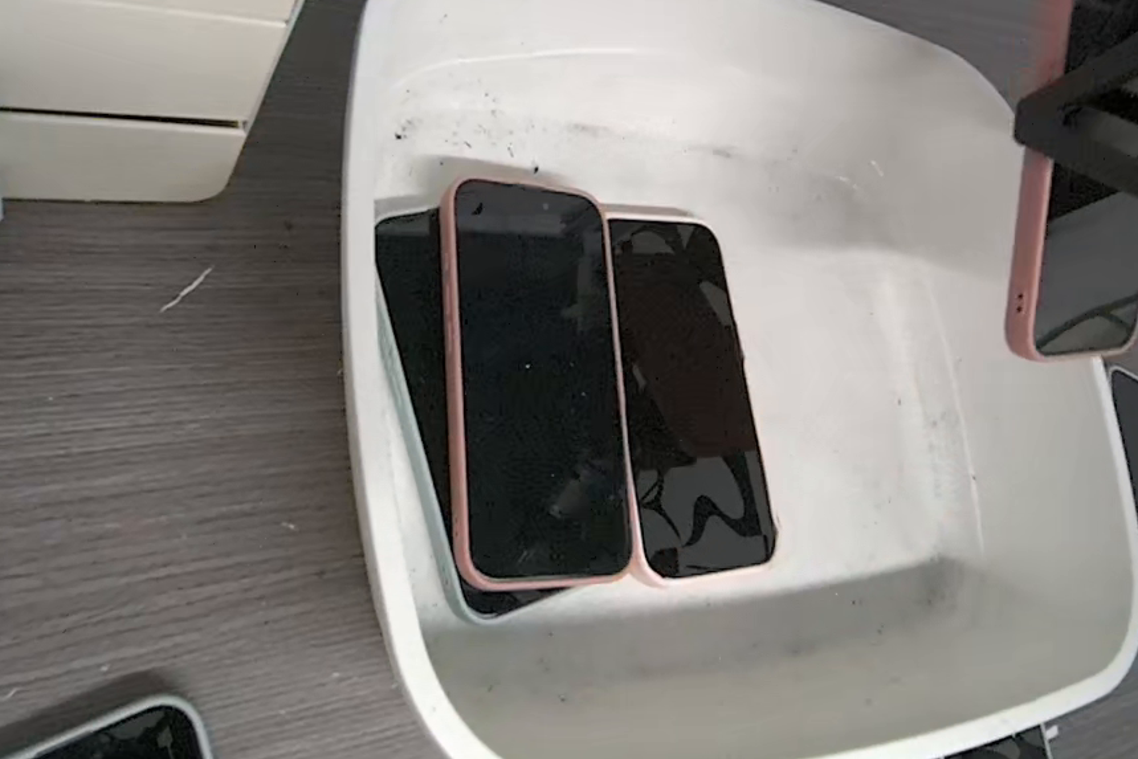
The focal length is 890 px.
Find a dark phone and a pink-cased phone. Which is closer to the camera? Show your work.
Dark phone: at (689, 413), depth ≈ 37.7 cm
Pink-cased phone: at (504, 584), depth ≈ 31.6 cm
Depths: 31.6 < 37.7
Closer: pink-cased phone
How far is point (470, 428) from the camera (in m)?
0.327
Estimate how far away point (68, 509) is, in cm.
27.9
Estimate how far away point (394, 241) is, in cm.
34.1
